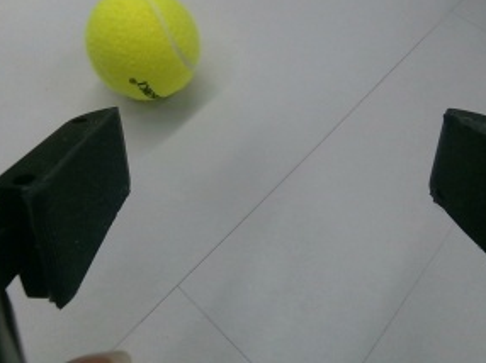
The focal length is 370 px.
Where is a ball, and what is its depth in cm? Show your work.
Pixel: (143, 43)
Edge pixels: (85, 43), (199, 43)
Size in the image = 199 - 85 = 114 px
True size ~ 6.3 cm
Distance = focal length * true size / size in the image = 370 * 6.3 / 114 = 20.4 cm
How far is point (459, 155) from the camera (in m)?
0.09
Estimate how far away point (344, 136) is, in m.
0.24
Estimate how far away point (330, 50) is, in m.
0.28
